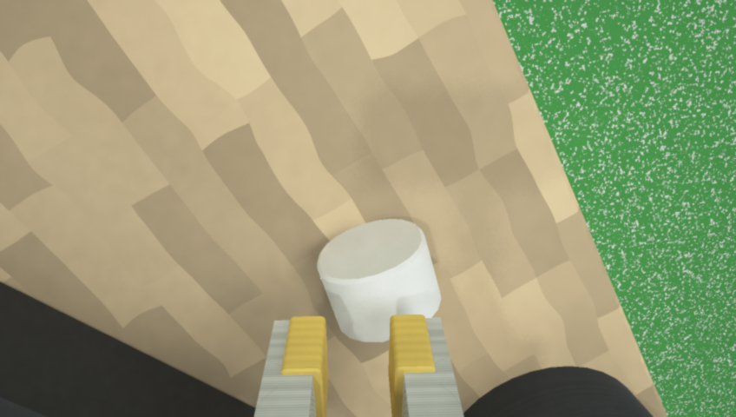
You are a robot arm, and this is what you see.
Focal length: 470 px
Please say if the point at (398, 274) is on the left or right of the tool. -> Right
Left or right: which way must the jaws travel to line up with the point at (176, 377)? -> Left
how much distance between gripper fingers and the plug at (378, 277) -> 2.1 centimetres
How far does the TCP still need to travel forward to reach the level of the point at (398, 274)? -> 1.7 centimetres
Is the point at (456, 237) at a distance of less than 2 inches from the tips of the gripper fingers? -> No
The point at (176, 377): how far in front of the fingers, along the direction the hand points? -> 3.6 centimetres
